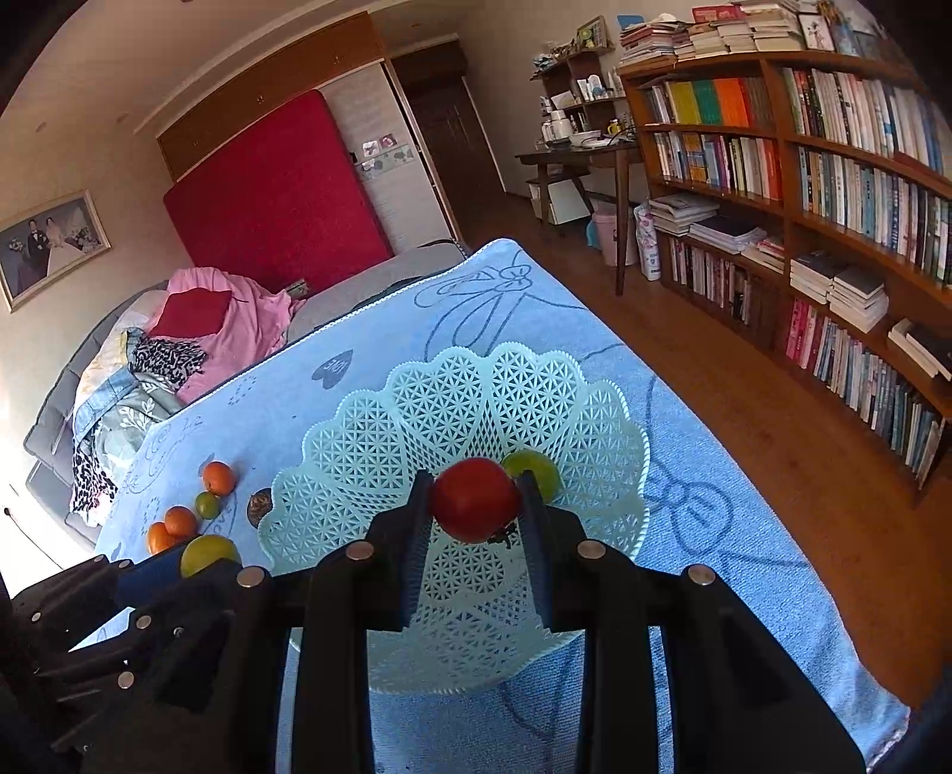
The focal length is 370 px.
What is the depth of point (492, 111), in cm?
361.8
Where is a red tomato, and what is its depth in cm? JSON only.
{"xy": [474, 498], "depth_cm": 11.0}
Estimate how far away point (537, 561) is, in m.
0.082
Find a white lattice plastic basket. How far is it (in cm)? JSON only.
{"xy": [457, 406], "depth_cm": 26.3}
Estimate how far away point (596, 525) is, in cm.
16.2
